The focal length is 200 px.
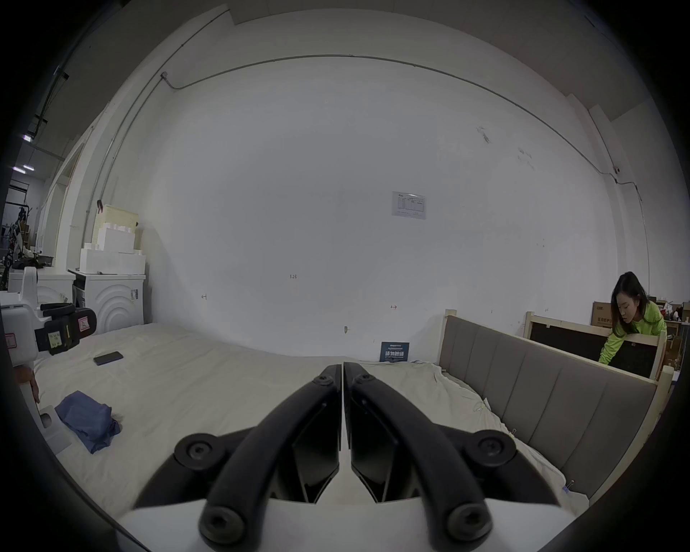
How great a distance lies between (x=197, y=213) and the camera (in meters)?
1.19

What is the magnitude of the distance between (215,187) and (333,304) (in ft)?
3.89

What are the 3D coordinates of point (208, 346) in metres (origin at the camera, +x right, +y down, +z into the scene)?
(-0.798, 0.411, 0.979)

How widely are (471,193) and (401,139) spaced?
2.075ft

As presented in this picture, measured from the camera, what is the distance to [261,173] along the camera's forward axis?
1.20m

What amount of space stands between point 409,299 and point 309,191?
91.0 cm

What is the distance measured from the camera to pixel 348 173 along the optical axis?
1.20 m

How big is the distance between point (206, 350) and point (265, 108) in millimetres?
1793

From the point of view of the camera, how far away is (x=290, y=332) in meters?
1.18

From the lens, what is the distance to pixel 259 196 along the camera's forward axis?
119.6 cm

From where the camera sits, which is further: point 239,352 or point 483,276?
point 483,276

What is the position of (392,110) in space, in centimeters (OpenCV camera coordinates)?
(36.4, -128.5, 121.4)

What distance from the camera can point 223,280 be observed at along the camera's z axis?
118.6 cm

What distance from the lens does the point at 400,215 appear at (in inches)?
47.35

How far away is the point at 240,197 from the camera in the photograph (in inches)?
47.03

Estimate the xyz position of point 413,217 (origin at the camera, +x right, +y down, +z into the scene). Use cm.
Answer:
(42.6, -36.8, 120.3)

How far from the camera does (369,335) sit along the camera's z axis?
1186mm

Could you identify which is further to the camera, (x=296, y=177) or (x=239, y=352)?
(x=296, y=177)

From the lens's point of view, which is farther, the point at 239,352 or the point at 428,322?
the point at 428,322

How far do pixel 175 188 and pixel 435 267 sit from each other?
206.4 cm

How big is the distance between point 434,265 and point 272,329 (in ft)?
3.55
